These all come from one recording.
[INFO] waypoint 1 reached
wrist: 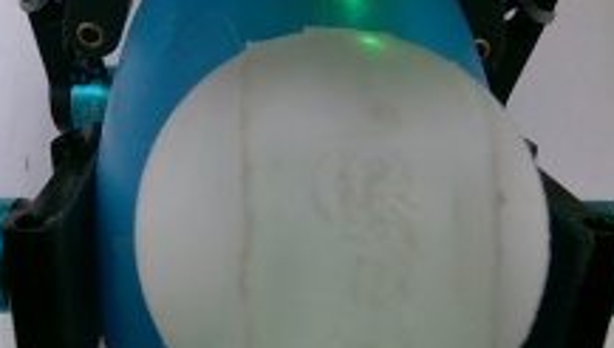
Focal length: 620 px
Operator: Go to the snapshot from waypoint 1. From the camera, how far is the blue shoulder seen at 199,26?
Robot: 0.081 meters
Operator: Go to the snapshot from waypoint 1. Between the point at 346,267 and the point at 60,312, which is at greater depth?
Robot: the point at 60,312
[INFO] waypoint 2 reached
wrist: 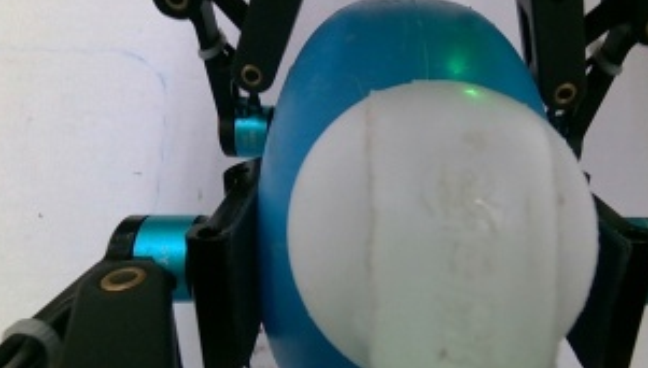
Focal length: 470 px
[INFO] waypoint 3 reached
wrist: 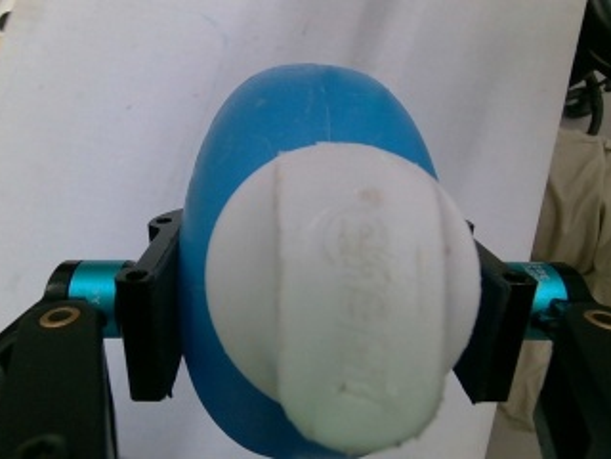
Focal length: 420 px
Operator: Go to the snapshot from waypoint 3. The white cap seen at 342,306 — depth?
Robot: 0.056 meters
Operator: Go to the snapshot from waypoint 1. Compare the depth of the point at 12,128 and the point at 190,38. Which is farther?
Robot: the point at 12,128
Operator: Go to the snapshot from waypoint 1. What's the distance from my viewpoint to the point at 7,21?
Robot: 0.257 meters
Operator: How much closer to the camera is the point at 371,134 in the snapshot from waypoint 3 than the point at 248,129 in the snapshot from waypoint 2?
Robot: 0.073 meters
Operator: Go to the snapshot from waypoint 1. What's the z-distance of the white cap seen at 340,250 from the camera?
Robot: 0.058 meters
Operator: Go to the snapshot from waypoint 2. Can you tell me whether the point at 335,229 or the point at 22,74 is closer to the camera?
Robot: the point at 335,229
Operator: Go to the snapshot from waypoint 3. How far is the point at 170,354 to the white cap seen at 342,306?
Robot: 0.047 meters
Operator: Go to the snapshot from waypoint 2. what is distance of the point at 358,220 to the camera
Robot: 0.062 meters
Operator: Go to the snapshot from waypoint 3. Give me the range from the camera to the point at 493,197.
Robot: 0.365 meters
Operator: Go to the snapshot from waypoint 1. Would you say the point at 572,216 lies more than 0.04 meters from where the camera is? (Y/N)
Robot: Y
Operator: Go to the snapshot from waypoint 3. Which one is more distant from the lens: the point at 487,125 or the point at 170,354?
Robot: the point at 487,125
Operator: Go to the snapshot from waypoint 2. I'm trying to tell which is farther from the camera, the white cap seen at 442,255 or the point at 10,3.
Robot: the point at 10,3
